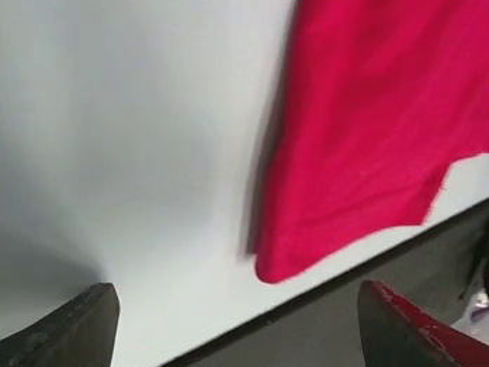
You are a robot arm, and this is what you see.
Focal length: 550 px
- What is the depth value of the red cloth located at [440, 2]? (in cm)
= 17.9
- how far left or right do the fingers have to go to be in line with the red cloth
(in cm) Positive means right.
= 6.8
